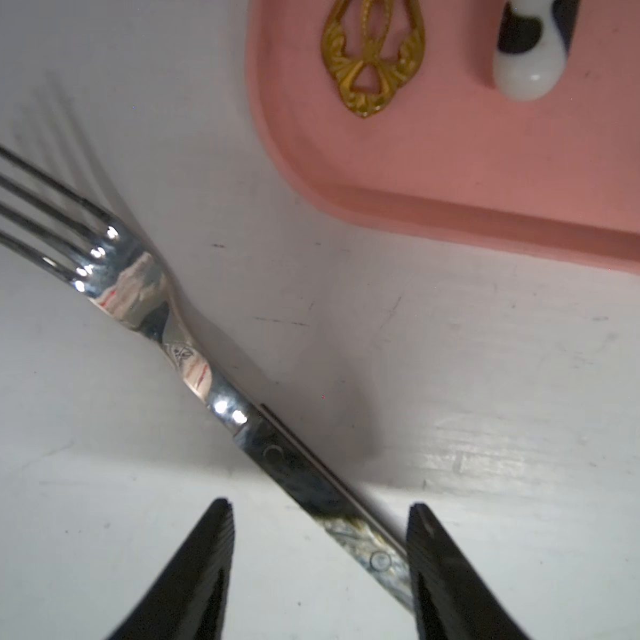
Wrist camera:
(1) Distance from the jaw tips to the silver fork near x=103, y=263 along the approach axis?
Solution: Something like 4.1 cm.
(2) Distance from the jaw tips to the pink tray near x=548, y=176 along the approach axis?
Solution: Something like 3.8 cm.
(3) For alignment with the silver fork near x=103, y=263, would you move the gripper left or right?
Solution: Left, judging by the image.
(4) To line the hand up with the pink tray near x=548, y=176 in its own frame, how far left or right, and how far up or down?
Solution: Aligning the claw with the pink tray near x=548, y=176 in the gripper's own frame takes 5.9 cm to the right and 7.5 cm up.
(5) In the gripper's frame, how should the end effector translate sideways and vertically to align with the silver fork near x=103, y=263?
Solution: Shift 6.6 cm to the left and 5.2 cm up.
